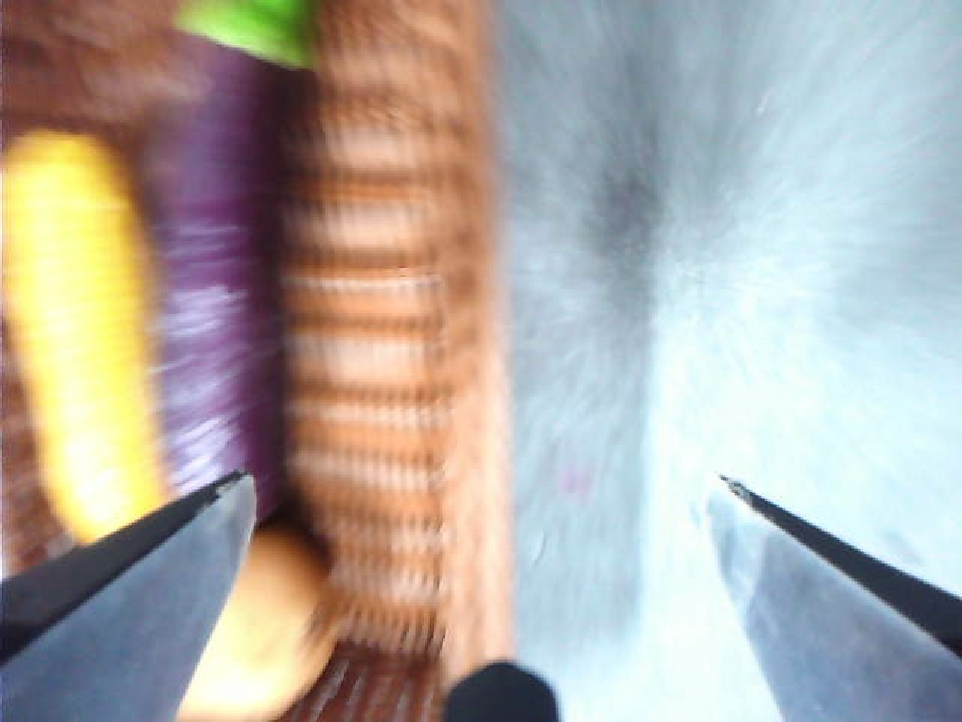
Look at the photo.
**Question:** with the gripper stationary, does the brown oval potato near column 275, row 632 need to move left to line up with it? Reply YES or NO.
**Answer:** NO

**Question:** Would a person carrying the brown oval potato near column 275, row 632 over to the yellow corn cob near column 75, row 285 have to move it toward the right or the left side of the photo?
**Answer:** left

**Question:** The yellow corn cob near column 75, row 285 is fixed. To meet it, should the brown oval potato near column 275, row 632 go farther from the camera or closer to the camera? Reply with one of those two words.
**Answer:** farther

